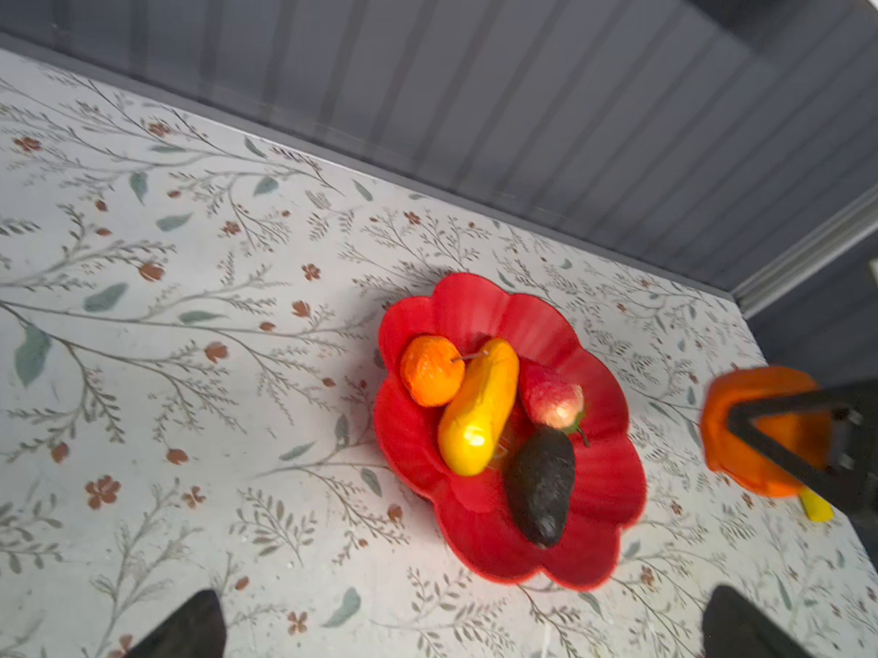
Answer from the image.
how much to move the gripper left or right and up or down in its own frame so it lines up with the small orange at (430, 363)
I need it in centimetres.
2.3 cm left, then 9.5 cm down.

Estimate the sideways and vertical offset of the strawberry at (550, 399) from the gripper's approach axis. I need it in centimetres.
7.6 cm right, then 14.2 cm down.

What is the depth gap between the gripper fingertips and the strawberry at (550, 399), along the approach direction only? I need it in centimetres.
28.1 cm.

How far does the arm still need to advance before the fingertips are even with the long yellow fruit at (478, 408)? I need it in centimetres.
24.2 cm.

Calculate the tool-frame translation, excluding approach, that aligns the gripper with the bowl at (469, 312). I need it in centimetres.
0.8 cm right, then 9.5 cm down.

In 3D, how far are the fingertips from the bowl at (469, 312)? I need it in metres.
0.358 m.

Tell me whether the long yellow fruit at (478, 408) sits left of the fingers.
No.

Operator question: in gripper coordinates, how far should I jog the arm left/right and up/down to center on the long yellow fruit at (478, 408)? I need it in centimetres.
1.4 cm right, then 12.3 cm down.

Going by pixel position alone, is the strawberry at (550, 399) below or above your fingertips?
Above.

